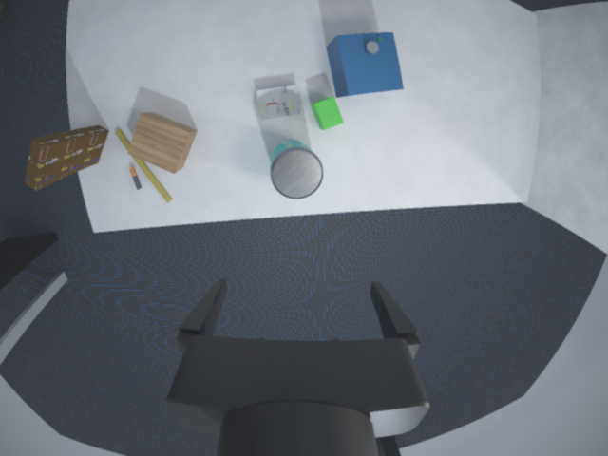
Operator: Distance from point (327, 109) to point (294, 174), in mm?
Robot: 124
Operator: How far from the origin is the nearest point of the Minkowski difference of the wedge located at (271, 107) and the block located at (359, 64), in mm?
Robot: 63
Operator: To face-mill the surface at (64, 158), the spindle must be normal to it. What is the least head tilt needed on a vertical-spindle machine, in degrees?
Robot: 90
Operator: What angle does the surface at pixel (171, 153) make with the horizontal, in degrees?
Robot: 0
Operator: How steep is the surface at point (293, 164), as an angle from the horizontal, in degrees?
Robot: 0
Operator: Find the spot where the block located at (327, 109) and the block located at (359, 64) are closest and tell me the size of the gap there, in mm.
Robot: 12
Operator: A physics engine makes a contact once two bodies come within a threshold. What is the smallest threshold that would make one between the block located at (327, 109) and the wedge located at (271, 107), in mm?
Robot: 18
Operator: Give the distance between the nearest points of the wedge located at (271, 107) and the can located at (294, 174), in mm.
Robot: 42
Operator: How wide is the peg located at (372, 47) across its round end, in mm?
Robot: 18
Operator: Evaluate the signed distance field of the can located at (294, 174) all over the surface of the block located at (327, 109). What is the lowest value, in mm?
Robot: 36
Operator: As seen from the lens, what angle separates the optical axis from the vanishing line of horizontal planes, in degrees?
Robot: 65
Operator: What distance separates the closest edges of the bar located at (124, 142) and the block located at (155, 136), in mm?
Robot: 8
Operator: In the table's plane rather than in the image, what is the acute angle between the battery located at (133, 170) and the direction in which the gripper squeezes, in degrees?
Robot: 76
